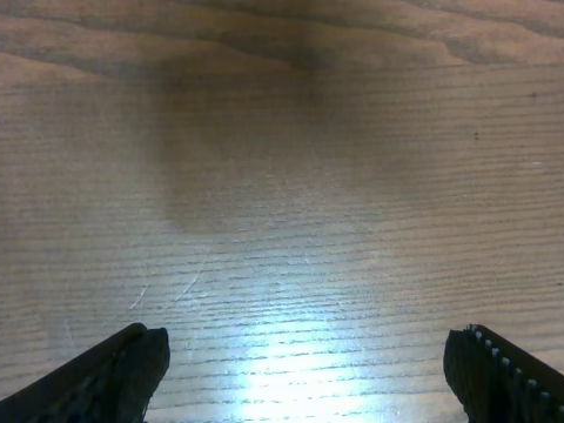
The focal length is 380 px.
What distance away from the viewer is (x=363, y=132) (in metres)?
0.188

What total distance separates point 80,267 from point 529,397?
0.181m

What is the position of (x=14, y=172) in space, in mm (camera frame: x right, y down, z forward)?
(-118, -17, 176)

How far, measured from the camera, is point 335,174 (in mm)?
189

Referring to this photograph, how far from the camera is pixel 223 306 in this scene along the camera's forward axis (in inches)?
7.51

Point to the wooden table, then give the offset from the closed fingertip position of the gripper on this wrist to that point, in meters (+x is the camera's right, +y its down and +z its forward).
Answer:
[307,176], offset (0.007, -0.051, 0.093)

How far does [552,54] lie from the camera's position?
0.632 ft

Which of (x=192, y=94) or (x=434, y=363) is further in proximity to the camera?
(x=434, y=363)

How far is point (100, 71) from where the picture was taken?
0.574 feet

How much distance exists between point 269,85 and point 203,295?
10.6 centimetres

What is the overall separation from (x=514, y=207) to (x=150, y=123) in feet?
0.628

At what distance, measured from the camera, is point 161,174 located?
182 millimetres

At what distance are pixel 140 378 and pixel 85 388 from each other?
24 millimetres

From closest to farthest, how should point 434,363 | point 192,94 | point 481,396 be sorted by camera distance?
point 481,396 → point 192,94 → point 434,363

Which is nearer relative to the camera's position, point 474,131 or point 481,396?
point 481,396

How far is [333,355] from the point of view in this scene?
19.9cm

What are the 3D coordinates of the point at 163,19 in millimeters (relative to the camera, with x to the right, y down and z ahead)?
(-53, -86, 175)

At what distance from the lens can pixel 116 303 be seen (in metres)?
0.186
